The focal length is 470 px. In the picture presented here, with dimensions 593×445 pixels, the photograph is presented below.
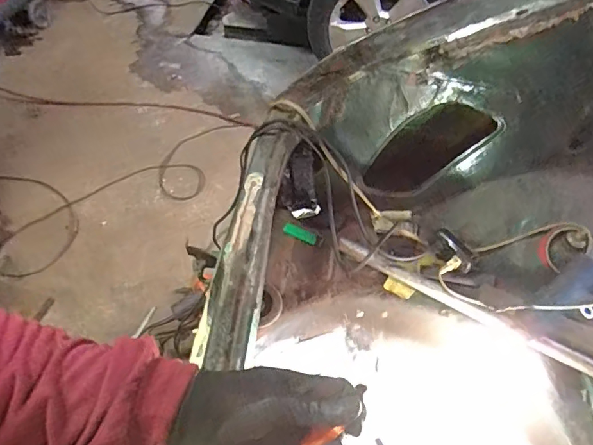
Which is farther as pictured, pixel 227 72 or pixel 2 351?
pixel 227 72

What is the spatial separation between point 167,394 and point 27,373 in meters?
0.10

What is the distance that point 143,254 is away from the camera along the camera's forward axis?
1800 millimetres

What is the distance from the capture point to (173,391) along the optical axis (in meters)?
0.36

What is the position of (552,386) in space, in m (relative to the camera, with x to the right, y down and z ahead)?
(0.426, 0.273, 0.764)

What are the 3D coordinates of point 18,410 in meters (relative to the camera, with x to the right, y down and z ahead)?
(-0.196, 0.133, 0.328)

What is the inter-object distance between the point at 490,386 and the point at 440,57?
572mm

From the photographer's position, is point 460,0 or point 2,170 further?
point 2,170

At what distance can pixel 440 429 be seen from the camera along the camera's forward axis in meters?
0.86

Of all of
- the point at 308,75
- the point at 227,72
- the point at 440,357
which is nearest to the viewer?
the point at 308,75

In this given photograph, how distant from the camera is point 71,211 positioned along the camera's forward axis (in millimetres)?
1958

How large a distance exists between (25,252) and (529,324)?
180.3cm

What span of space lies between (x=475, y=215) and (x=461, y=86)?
0.842 feet

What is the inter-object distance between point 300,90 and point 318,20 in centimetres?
183.0

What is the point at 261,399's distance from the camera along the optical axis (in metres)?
0.35

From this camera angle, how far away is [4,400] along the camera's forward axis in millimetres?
324

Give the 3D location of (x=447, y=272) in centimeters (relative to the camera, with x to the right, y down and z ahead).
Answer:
(27.9, 9.2, 85.6)

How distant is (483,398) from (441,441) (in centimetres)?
11.3

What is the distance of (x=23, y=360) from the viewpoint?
337mm

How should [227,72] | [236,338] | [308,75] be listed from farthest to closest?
[227,72], [308,75], [236,338]

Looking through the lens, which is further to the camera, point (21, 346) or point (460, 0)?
point (460, 0)

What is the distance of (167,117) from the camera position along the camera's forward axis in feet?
7.66

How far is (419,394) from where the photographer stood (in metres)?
0.88
